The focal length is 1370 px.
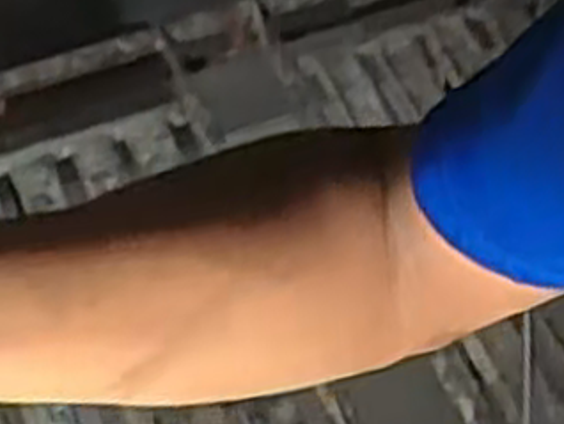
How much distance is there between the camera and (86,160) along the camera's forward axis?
2.041m

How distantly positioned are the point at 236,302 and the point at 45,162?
63.61 inches

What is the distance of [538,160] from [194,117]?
5.377 ft

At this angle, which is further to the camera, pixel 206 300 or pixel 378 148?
pixel 378 148

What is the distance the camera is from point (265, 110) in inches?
81.17

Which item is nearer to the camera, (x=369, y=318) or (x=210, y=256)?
(x=210, y=256)

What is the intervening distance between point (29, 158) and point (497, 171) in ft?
5.390

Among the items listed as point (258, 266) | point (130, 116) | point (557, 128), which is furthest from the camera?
point (130, 116)

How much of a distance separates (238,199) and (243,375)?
0.065 meters

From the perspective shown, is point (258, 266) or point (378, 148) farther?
point (378, 148)

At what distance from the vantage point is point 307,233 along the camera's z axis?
0.470 metres

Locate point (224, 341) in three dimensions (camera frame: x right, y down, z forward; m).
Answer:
(-0.020, 0.044, 0.464)

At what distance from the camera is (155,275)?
435 mm

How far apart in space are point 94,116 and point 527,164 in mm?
1606

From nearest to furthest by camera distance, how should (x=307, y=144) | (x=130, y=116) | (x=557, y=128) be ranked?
(x=557, y=128)
(x=307, y=144)
(x=130, y=116)

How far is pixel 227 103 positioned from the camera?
2.058 metres

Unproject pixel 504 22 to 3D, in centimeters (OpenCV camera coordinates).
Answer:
(34.3, -29.2, 213.8)

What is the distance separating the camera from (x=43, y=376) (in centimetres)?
43.1

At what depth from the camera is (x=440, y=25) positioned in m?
2.084

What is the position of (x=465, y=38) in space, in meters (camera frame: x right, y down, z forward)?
(0.279, -0.263, 2.103)

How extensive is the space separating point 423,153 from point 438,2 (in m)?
1.636

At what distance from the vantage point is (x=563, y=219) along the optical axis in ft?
1.425

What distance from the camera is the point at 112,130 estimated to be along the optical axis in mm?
2019
